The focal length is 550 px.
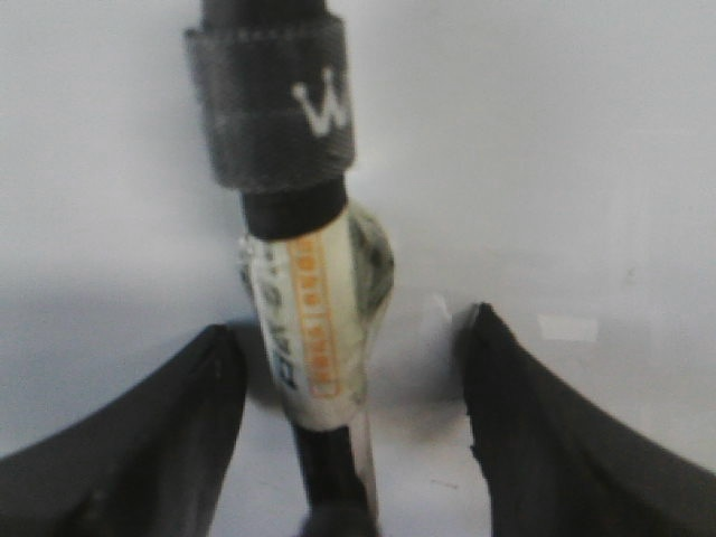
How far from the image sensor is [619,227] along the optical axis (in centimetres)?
10.9

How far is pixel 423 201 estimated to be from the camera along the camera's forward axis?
0.353 feet

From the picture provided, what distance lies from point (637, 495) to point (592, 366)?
2.66 inches

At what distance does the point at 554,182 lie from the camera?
0.345 feet

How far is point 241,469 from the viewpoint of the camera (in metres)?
0.143

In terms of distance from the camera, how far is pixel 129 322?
0.122m

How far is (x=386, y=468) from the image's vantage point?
0.470 ft

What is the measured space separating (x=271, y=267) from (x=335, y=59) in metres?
0.033

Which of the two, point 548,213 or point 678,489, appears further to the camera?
point 548,213

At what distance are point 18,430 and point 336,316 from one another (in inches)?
3.95

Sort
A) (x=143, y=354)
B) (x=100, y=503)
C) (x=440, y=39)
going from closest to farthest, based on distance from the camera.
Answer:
(x=100, y=503), (x=440, y=39), (x=143, y=354)

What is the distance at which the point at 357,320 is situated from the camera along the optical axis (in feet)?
0.314

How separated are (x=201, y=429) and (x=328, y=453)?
0.024 m

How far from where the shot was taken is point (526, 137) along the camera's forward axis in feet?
0.332

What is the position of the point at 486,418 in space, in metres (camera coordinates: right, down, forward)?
(0.025, 0.035, 0.110)

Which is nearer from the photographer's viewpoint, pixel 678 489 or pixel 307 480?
pixel 678 489

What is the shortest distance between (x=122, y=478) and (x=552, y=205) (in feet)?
0.281

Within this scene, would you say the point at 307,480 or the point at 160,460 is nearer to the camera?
the point at 160,460

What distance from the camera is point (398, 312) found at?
0.393 feet

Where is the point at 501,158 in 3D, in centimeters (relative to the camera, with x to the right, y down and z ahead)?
(2.7, -1.6, 10.3)

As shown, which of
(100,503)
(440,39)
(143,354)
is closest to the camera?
(100,503)

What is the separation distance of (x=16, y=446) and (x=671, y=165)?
165 mm

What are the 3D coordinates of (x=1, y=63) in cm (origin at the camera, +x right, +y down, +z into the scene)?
(-6.2, -3.1, 9.6)
